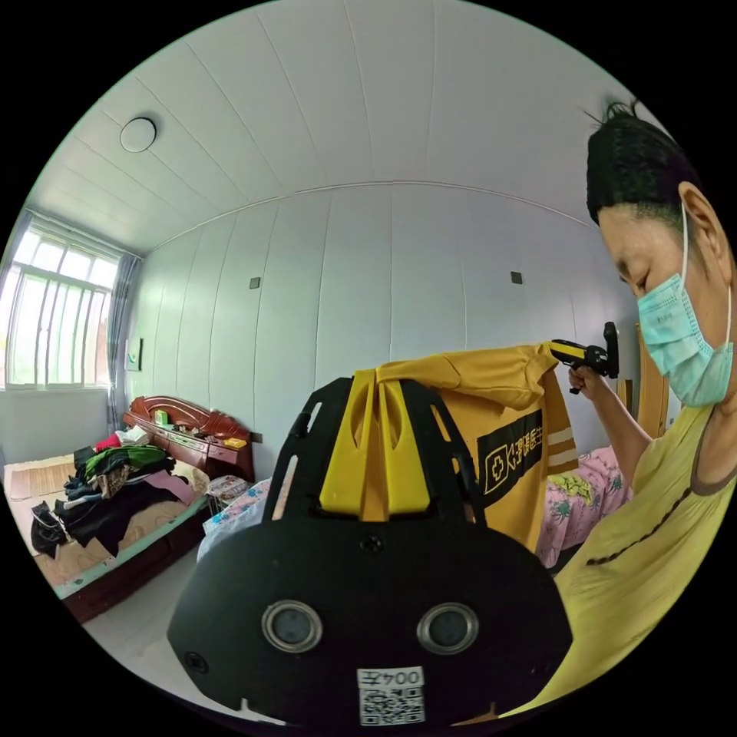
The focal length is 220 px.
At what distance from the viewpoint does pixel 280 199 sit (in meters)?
1.851

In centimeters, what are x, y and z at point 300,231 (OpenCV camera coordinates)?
(-70.0, -143.0, 182.8)

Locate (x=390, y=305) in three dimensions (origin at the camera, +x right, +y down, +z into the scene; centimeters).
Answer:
(16.5, -57.3, 175.4)

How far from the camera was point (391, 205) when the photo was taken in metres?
1.736

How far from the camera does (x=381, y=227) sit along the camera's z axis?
1751 millimetres

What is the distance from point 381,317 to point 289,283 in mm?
924

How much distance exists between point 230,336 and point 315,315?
95.5 centimetres

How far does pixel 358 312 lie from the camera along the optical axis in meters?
1.784

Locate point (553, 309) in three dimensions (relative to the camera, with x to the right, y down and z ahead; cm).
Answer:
(174.1, -62.3, 156.1)

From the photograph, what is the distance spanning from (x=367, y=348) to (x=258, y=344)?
1.042 metres

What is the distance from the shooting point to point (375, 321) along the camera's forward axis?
1770 mm

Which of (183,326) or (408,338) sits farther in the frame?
(183,326)

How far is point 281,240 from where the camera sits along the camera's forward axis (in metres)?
1.849

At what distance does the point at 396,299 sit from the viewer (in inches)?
68.80

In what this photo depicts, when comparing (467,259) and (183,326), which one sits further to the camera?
(183,326)

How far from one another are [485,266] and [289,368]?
1995 mm

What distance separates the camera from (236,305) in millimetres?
1904

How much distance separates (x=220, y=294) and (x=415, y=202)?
7.347 ft

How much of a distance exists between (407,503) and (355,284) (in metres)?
1.913

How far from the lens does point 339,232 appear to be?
1.792 m
